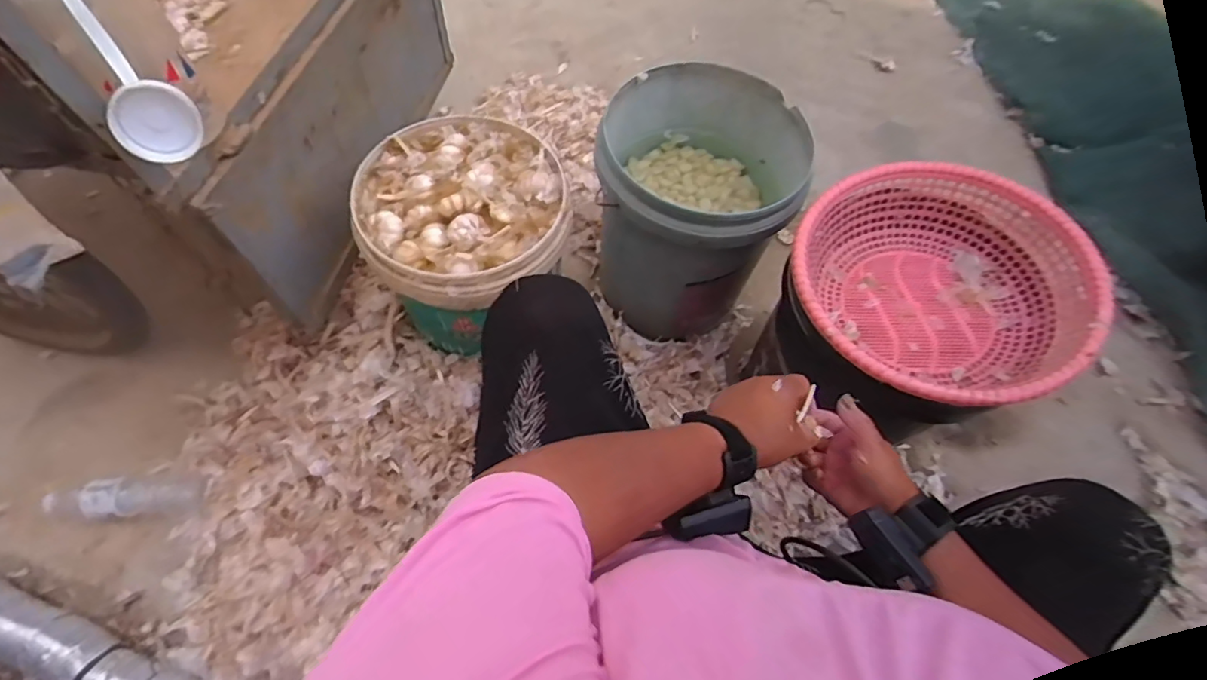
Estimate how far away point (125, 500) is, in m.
0.831
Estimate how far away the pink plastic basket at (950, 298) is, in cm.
69.4
